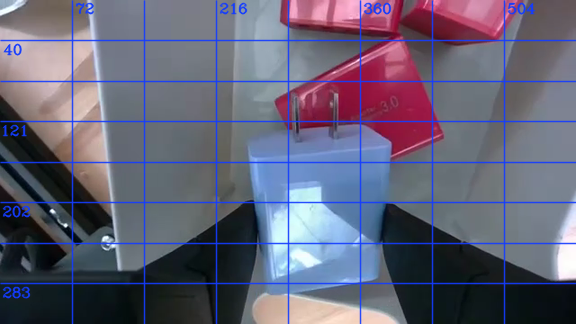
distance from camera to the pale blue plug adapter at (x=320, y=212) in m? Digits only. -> 0.095
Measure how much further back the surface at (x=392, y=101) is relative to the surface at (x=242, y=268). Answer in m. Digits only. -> 0.026
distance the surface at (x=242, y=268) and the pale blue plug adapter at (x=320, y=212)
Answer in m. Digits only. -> 0.030
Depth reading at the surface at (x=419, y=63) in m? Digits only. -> 0.132
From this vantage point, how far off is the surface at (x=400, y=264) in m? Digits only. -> 0.087
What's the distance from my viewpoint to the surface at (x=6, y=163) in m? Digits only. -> 0.179
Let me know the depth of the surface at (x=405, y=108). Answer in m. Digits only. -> 0.109
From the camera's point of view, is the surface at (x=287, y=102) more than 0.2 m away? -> no
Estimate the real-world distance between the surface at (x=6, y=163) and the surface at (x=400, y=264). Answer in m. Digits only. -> 0.230
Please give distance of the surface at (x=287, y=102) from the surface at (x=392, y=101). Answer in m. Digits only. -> 0.040
